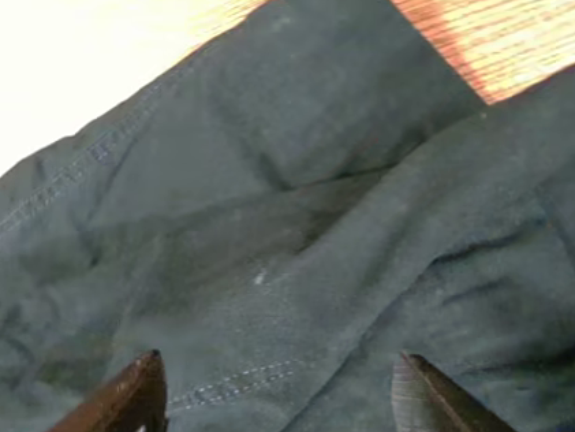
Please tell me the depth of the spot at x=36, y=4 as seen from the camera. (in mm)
238mm

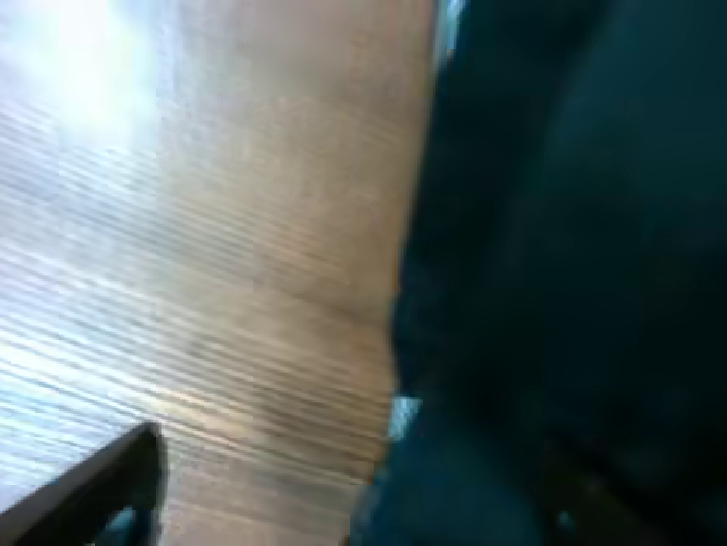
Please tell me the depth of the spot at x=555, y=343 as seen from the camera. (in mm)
133mm

